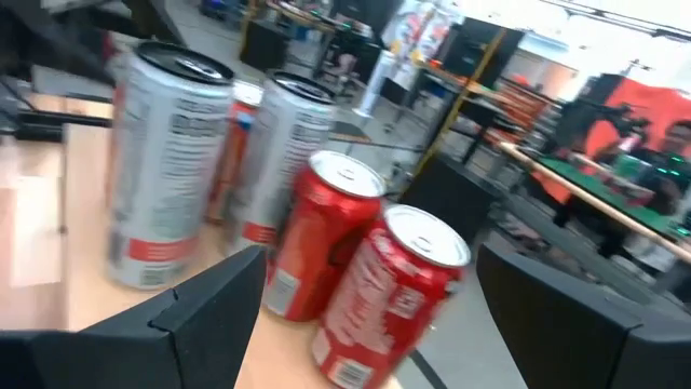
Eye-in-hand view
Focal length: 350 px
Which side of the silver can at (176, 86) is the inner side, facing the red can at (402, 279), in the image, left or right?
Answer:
right
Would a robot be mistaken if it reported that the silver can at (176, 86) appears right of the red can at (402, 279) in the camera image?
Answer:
yes
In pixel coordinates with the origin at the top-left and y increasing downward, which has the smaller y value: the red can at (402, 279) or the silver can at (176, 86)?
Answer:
the silver can
